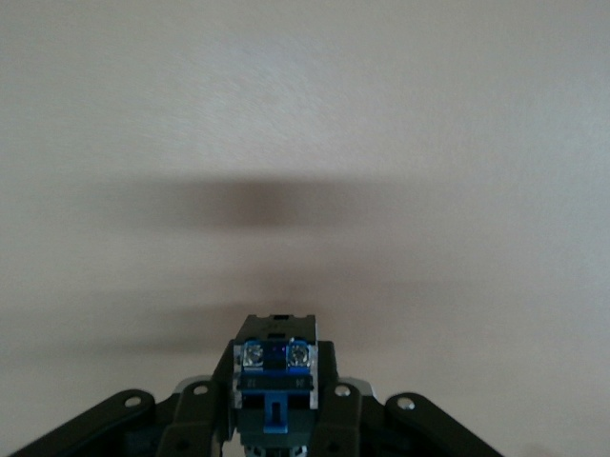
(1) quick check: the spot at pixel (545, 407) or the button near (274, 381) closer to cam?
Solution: button near (274, 381)
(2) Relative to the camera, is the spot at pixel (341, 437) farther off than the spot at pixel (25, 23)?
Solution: No
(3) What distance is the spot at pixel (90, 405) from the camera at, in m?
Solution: 0.223
